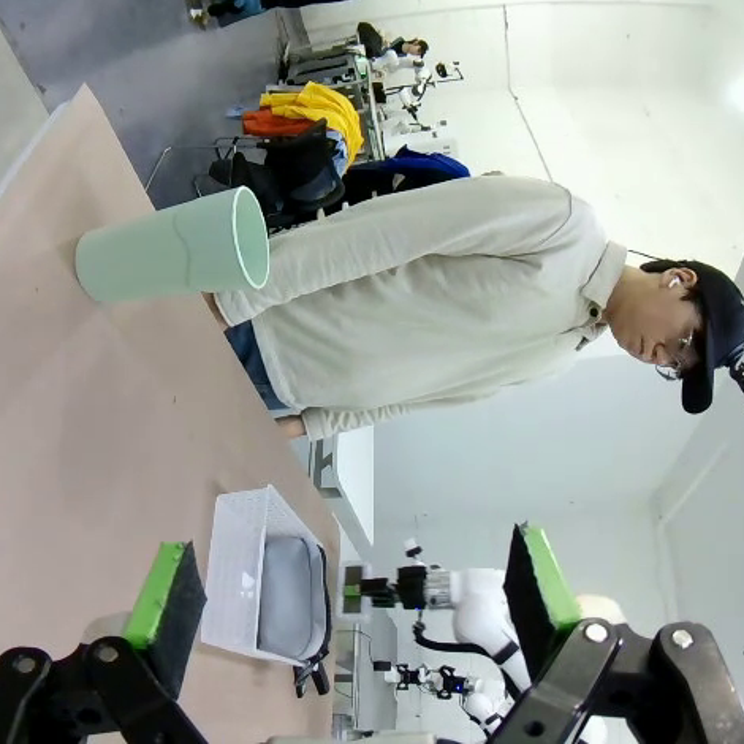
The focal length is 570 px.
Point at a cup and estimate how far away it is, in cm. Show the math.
Position in the image: (171, 247)
Edges: (168, 208), (175, 293)
Size in pixels = sqrt((175 - 168)**2 + (293 - 208)**2) = 85 px
Real size ~ 7.1 cm
Distance from the camera = focal length * real size / size in pixels = 570 * 7.1 / 85 = 47.6 cm
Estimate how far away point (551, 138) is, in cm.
424.7
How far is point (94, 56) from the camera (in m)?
1.794
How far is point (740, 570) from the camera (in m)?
2.220
